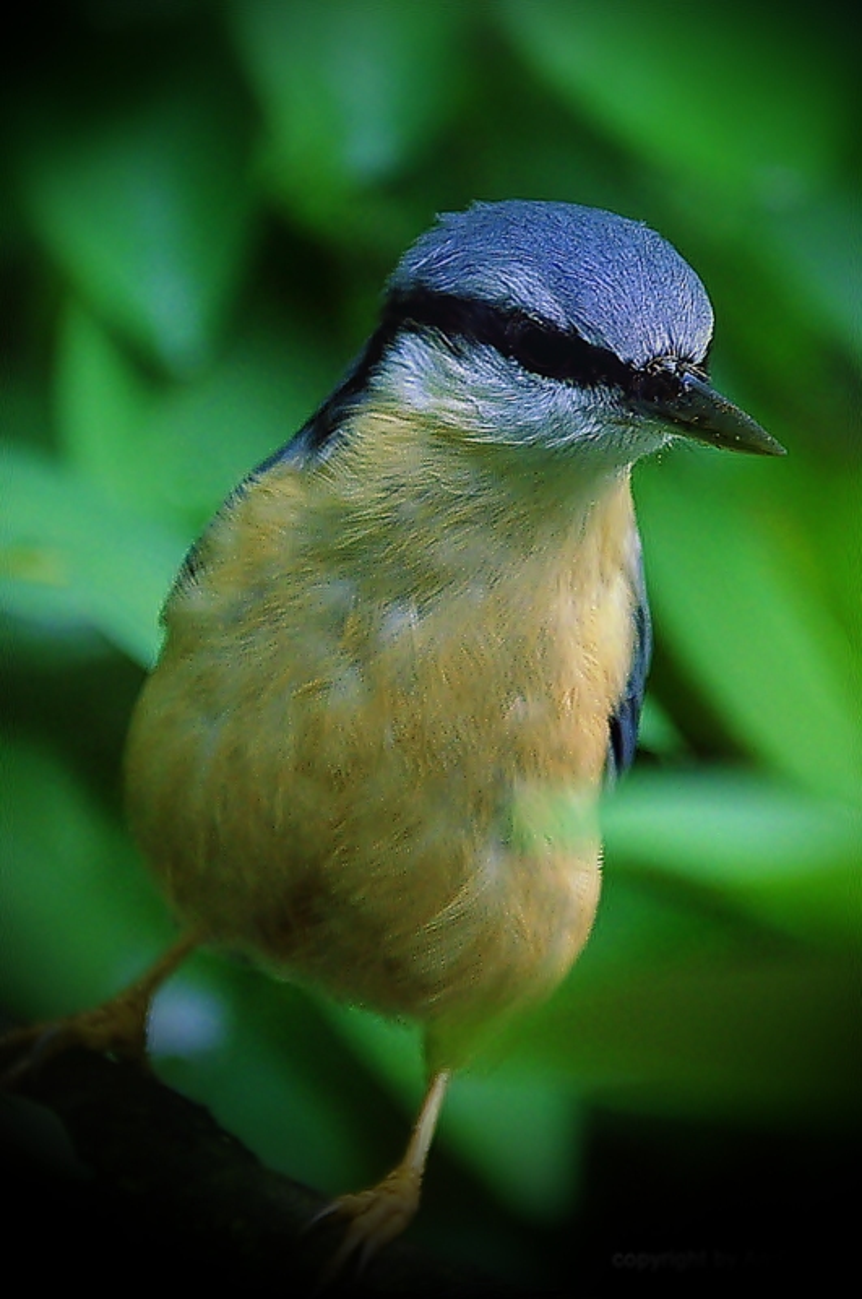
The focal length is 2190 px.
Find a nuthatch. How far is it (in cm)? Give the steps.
Position in the image: (432, 640)
Opposite edges: (343, 1257), (570, 210)
Size in the image = √((570 − 343)² + (1257 − 210)²) = 1071 px
Physical size ≈ 8.8 cm
Depth = focal length × physical size ÷ size in the image = 2190 × 8.8 ÷ 1071 = 18.0 cm
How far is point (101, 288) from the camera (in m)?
0.184
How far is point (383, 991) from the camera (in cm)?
18.6
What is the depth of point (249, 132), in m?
0.185
